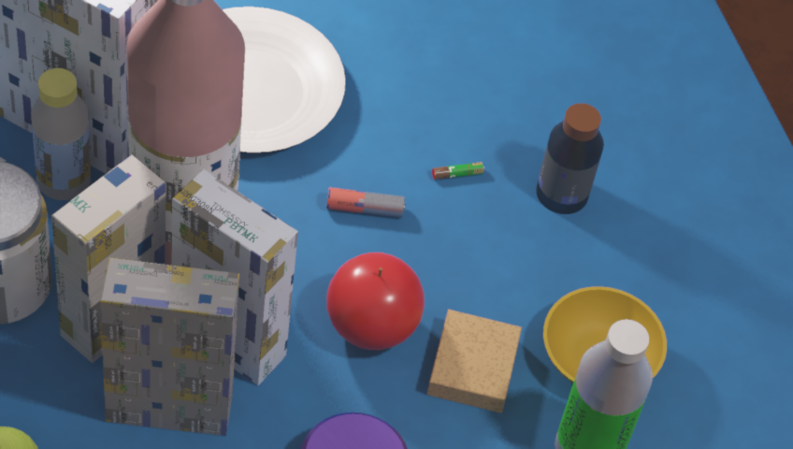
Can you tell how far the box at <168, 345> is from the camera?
145 cm
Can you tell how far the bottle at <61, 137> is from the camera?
160 cm
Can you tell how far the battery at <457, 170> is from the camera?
172 cm
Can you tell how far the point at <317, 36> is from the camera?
178 cm
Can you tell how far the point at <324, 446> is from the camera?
152 cm
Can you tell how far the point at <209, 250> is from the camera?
148 cm
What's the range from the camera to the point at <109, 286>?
142 cm
